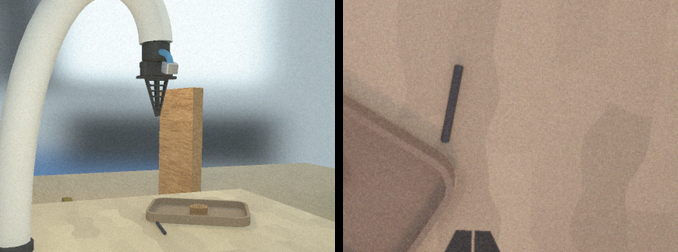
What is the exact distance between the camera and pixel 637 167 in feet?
1.356

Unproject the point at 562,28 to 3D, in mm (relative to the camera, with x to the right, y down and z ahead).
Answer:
(50, -95, 358)

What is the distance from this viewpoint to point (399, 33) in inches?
13.74

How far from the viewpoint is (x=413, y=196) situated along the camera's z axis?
407 millimetres

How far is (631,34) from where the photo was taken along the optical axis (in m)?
0.365

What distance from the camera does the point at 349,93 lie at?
0.366 metres

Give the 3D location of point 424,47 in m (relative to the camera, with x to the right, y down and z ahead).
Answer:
(-0.086, -0.078, 0.355)

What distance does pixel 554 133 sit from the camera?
39.5cm

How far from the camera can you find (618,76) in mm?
378

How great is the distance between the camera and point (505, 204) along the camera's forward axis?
1.376ft

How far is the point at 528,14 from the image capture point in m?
0.352
